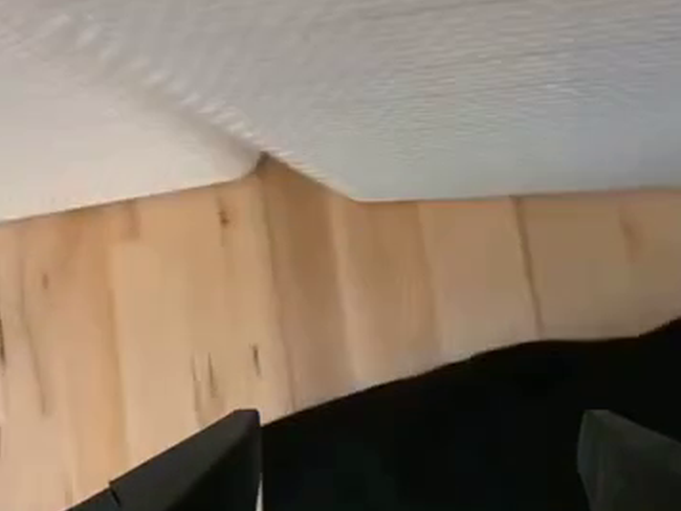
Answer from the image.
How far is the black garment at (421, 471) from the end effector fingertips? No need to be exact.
17 cm

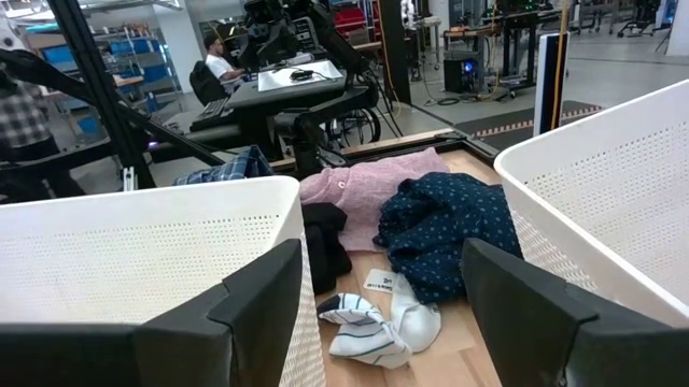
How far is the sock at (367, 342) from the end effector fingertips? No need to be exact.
26 cm

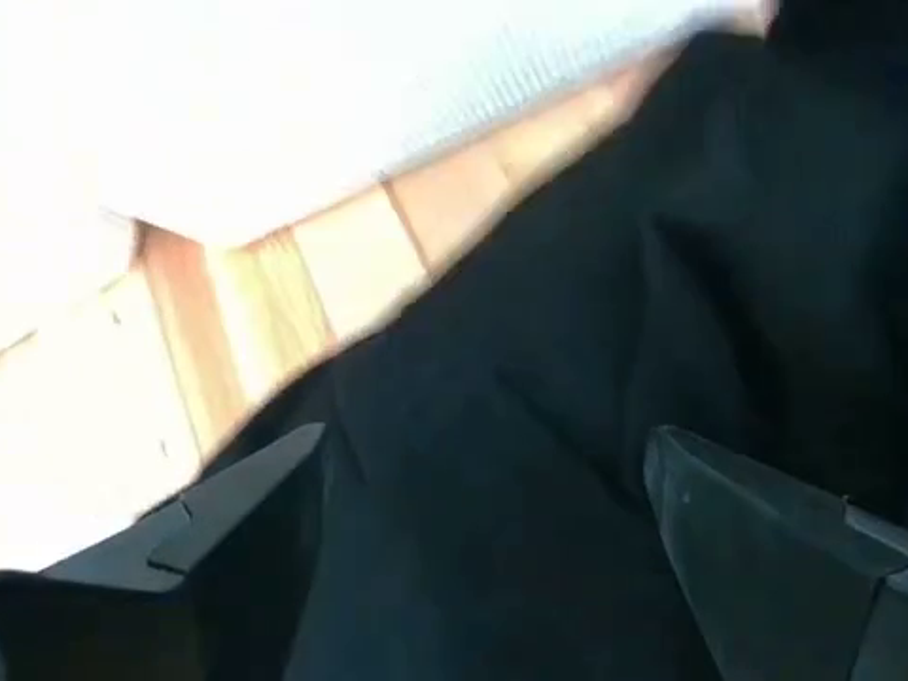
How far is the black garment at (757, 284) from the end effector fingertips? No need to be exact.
12 cm

